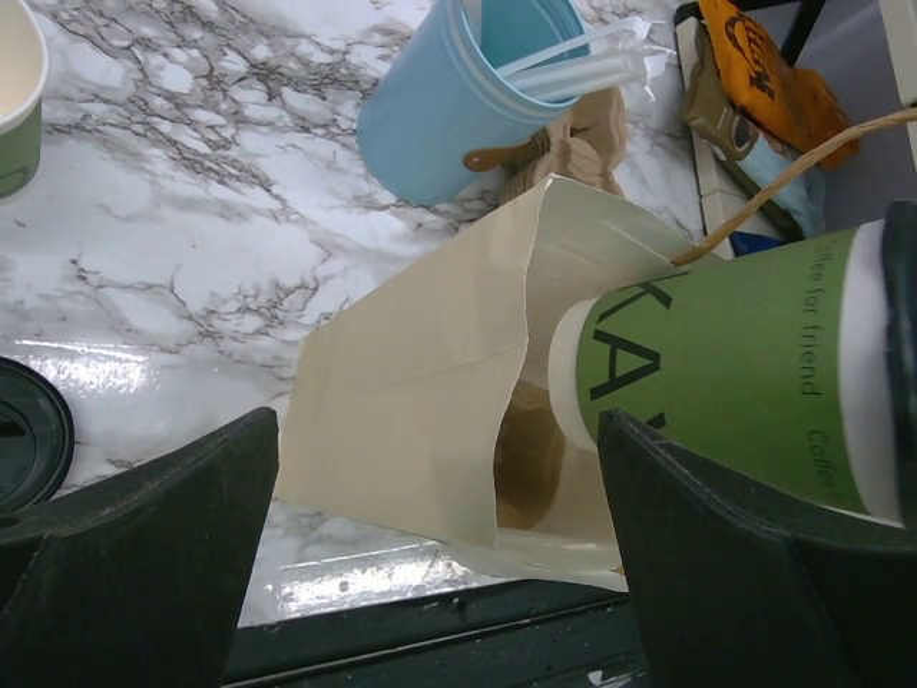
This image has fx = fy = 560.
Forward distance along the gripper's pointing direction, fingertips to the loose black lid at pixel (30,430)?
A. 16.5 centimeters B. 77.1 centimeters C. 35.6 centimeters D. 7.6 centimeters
D
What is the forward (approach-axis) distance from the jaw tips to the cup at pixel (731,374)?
0.9 centimeters
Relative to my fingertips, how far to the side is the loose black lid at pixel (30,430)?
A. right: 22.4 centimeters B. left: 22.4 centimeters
B
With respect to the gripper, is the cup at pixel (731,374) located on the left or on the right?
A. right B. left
A
